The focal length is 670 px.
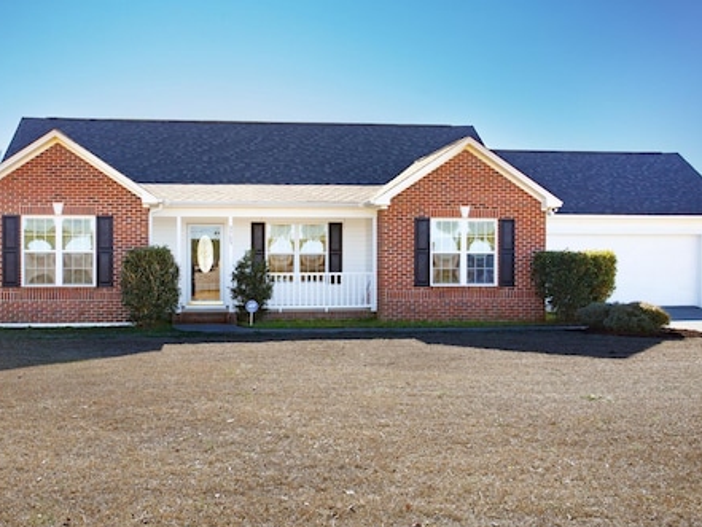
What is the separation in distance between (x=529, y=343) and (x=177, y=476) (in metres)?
10.2

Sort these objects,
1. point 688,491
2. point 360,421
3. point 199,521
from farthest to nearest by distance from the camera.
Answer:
point 360,421, point 688,491, point 199,521

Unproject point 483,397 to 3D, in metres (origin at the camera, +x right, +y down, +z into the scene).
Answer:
(1.62, 1.66, 8.36)

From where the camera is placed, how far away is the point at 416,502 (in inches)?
184

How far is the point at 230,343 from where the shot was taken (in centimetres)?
1371

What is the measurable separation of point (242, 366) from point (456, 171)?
30.8 feet

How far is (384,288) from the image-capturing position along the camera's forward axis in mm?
17392

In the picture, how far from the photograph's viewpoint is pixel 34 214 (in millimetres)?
16093

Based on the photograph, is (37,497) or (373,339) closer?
(37,497)

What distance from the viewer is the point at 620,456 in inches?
233

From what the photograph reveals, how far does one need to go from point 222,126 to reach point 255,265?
9253mm

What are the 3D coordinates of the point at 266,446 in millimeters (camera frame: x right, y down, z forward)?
(-769, 1666, 6022)

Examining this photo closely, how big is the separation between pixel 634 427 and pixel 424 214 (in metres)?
11.1

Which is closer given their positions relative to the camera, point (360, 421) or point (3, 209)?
point (360, 421)

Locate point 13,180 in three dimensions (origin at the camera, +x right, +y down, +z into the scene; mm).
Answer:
(-8305, -2039, 16031)

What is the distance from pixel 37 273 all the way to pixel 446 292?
10.4 metres

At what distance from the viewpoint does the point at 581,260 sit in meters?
17.7

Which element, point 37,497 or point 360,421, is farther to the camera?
point 360,421

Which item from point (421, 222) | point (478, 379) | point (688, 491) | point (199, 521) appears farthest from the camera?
point (421, 222)

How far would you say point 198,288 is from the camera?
18721 millimetres

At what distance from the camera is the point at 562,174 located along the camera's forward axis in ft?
83.4

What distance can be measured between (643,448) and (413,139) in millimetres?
19555

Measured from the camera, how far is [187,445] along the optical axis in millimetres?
6026
